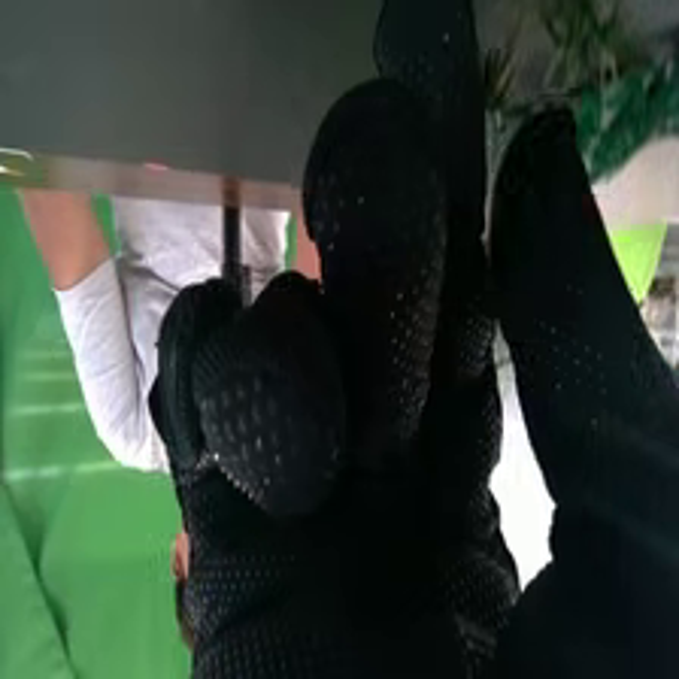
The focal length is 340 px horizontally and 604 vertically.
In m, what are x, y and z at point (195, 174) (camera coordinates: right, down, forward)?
(-0.121, -0.075, 0.280)

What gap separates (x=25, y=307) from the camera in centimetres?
108.6

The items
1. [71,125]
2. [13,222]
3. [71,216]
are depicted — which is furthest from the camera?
[13,222]

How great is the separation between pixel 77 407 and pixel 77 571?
1.064 feet

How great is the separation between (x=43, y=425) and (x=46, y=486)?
11.6 cm

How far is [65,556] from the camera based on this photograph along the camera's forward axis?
116.6 cm

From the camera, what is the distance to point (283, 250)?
31.66 inches

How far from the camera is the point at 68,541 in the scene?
3.835ft

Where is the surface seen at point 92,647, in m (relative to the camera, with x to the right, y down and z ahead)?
(-0.893, 0.622, 1.210)

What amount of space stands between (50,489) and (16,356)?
266 mm

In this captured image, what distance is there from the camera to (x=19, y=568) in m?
1.11

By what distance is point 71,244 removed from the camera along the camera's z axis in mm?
616

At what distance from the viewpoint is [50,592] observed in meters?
1.15

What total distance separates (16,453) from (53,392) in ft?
0.46

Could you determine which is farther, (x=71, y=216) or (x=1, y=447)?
(x=1, y=447)

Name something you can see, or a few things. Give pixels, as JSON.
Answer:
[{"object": "leafy stem", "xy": [613, 122]}, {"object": "sprig", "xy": [577, 34]}]

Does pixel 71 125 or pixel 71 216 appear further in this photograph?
pixel 71 216

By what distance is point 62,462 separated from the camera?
3.777ft
